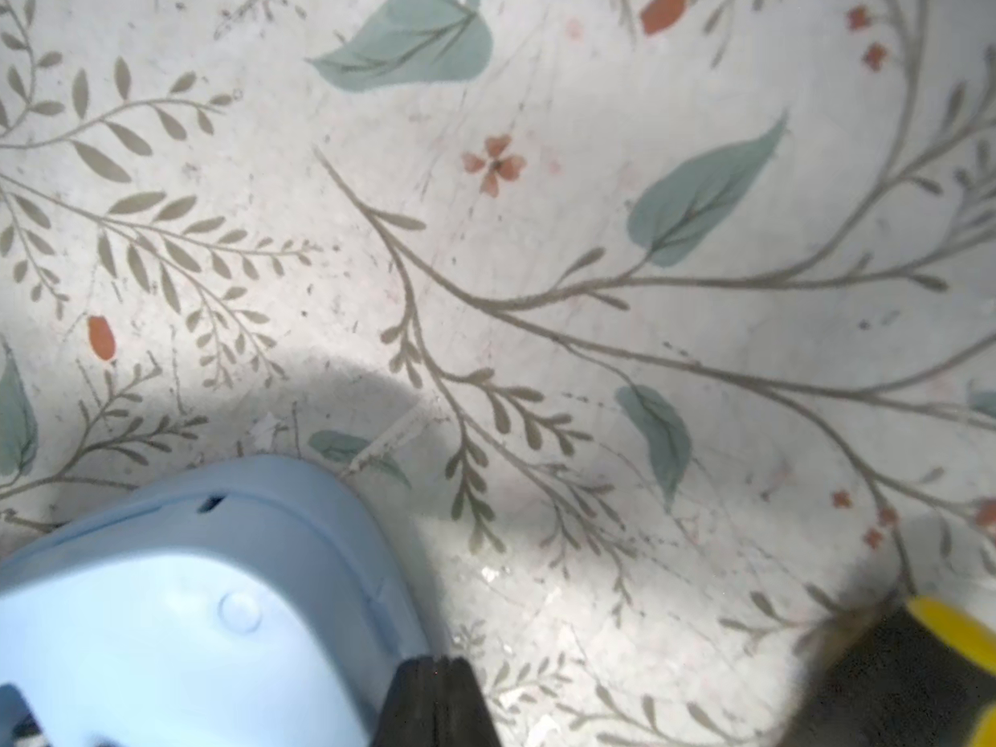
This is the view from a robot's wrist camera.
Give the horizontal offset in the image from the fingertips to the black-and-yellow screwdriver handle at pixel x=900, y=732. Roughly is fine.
About 3 in to the right, I think.
